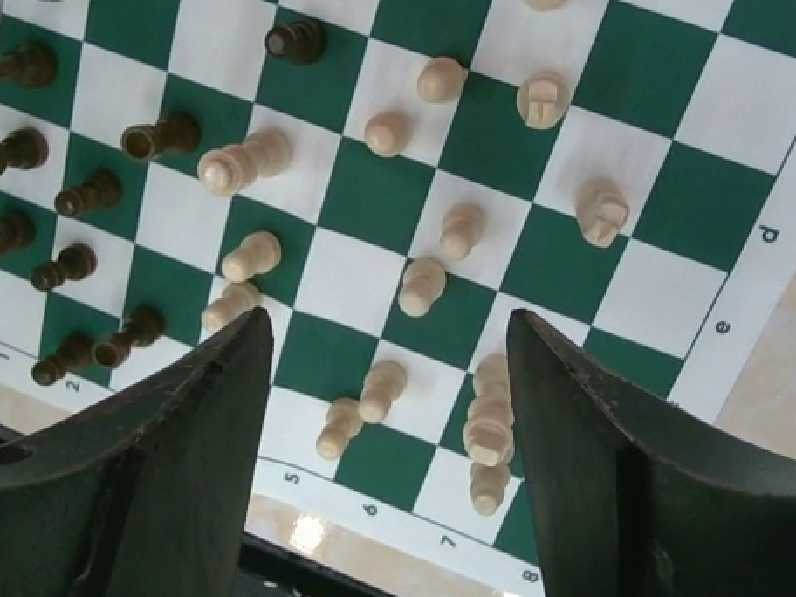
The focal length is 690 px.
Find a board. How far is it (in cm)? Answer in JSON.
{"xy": [742, 25], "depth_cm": 21.8}
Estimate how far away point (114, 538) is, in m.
0.07
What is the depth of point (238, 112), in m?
0.26
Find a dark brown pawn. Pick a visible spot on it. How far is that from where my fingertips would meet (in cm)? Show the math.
Where the fingertips would meet: at (389, 323), depth ≈ 14.9 cm
Dark brown pawn: at (145, 325), depth ≈ 28.4 cm
Forward = object depth - fingertip depth = 28.4 - 14.9 = 13.5 cm
Right of the fingertips ≈ -10.5 cm
Down from the fingertips ≈ 1.9 cm
Straight-line distance = √(forward² + right² + down²) = √(13.5² + (-10.5)² + 1.9²) = 17.2 cm
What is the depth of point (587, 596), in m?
0.09
